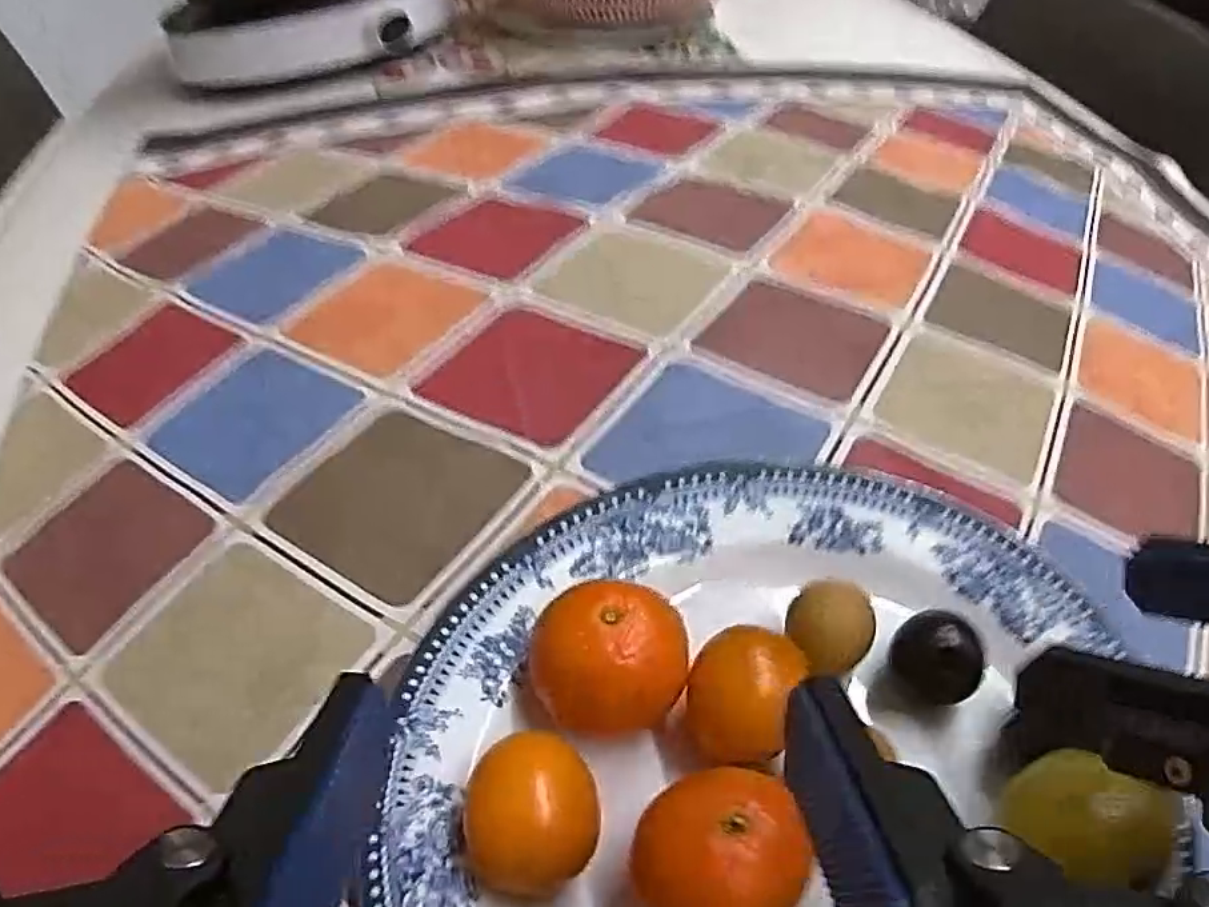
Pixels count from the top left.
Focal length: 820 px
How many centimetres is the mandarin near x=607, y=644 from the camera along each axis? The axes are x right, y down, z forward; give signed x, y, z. (0.5, 3.8, 19.0)
